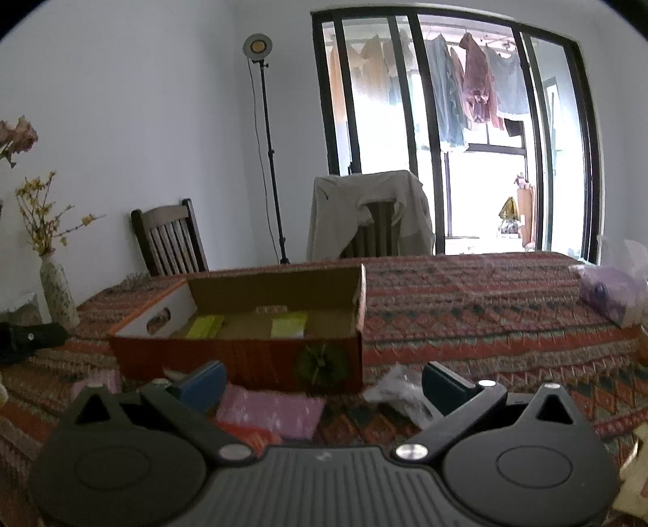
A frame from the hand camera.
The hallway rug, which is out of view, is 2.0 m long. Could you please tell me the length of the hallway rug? 2.0 m
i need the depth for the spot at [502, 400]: Around 7.5 cm.
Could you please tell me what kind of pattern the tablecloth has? Bands of zigzag and geometric shapes
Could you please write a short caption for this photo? An open cardboard box sits on a cloth-covered dining table in a white-walled room, with laundry hanging beyond the glass doors.
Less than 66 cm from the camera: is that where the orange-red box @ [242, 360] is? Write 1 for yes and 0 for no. 1
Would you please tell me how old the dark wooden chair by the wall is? The photo can't show its age.
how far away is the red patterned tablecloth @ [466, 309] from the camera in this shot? Around 44.1 cm.
